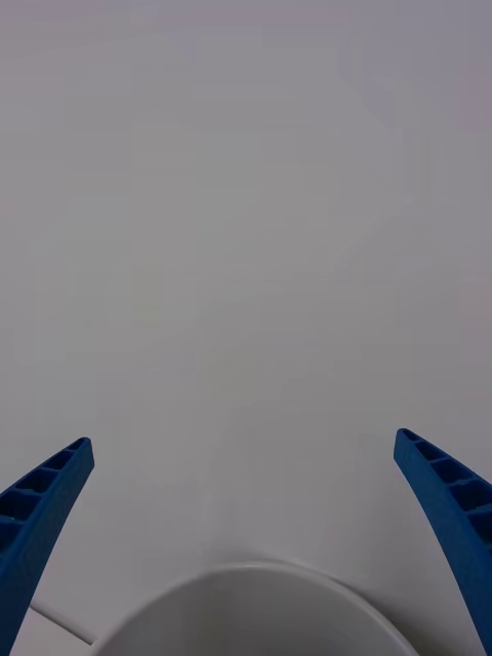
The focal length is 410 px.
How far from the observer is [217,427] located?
28.1 cm

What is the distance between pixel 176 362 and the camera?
284mm

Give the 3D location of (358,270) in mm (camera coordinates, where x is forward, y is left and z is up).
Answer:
(209, -60, 32)

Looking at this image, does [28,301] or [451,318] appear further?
[28,301]

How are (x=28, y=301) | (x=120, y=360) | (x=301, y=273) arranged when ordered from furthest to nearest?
(x=28, y=301) > (x=120, y=360) > (x=301, y=273)

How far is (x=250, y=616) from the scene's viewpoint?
27.7cm

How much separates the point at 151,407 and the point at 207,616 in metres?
0.15

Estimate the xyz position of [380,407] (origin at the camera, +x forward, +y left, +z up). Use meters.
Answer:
(0.221, -0.076, -0.042)

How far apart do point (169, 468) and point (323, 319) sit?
0.18m

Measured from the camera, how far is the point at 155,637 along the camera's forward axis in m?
0.26

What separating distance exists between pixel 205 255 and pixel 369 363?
11.7 cm

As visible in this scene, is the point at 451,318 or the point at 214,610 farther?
the point at 214,610

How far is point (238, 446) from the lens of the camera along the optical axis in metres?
0.28

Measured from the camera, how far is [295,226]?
8.71 inches

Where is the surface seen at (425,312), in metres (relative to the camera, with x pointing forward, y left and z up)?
(0.198, -0.091, 0.009)

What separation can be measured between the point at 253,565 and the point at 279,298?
0.19m

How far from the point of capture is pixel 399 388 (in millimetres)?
213

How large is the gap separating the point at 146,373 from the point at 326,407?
0.451 ft

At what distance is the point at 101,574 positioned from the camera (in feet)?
1.31

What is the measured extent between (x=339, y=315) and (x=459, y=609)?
0.603 feet

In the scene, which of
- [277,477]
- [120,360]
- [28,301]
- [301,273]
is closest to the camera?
[301,273]

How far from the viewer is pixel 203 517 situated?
0.31m

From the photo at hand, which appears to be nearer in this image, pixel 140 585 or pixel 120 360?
pixel 120 360
